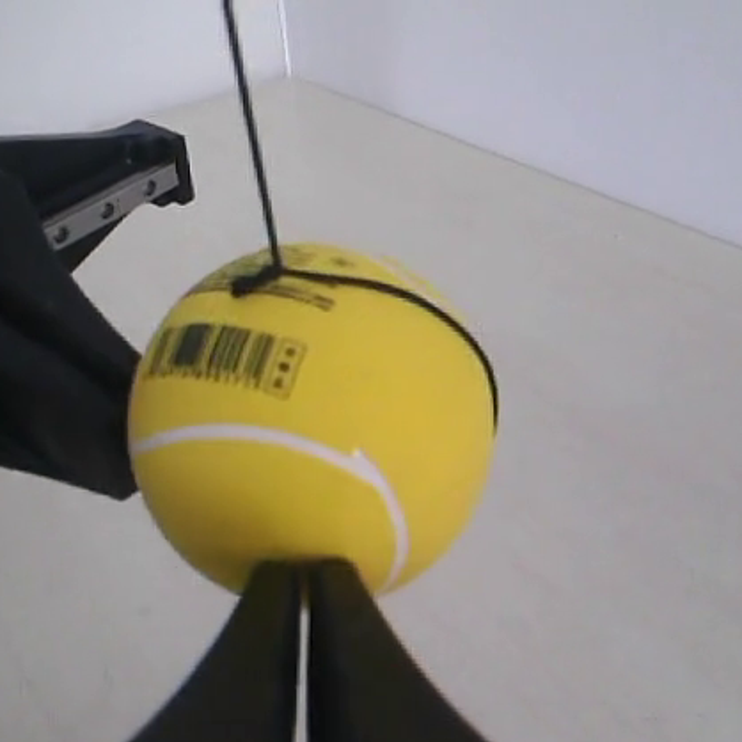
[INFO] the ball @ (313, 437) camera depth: 111 mm
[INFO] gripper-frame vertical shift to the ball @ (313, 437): Up: 28 mm
